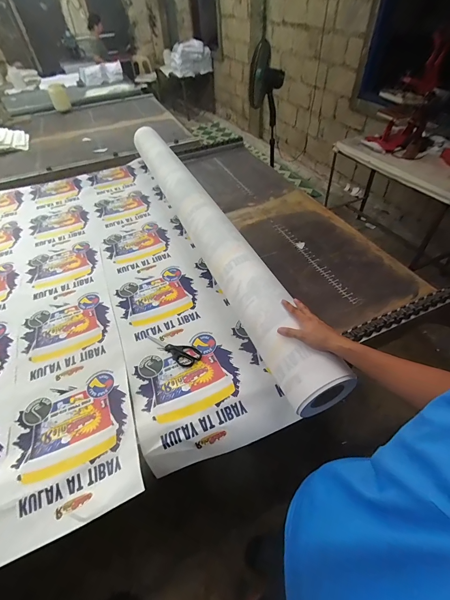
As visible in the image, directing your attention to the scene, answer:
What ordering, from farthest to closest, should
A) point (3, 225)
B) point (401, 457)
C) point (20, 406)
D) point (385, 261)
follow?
point (3, 225), point (385, 261), point (20, 406), point (401, 457)

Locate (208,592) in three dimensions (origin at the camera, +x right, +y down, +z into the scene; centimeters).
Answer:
(-6.9, 119.4, 116.7)

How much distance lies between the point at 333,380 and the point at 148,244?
97.0 centimetres

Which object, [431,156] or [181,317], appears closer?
[181,317]

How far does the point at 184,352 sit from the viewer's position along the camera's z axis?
0.869 meters

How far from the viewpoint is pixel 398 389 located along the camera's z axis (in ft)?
1.885

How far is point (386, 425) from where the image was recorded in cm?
148.5

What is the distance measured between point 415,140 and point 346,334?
1515mm

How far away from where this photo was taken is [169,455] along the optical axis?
69.0 cm

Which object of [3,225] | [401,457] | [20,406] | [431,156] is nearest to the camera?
[401,457]

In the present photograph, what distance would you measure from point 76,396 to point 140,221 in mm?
903

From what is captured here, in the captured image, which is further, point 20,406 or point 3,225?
point 3,225

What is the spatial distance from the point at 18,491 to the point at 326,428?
4.607 ft

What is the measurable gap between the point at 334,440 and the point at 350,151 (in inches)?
71.24

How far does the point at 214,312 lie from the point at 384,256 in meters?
0.662

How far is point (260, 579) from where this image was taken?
107.8 centimetres

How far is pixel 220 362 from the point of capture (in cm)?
83.7

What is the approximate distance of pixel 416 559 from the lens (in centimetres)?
23.2

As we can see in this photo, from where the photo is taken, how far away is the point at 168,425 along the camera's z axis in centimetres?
70.6

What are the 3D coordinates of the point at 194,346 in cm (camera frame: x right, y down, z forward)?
(-9.4, 14.3, 88.6)

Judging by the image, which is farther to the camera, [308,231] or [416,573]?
[308,231]

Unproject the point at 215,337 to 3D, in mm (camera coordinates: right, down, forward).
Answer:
(-31, 118, 907)

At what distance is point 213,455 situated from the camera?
702mm
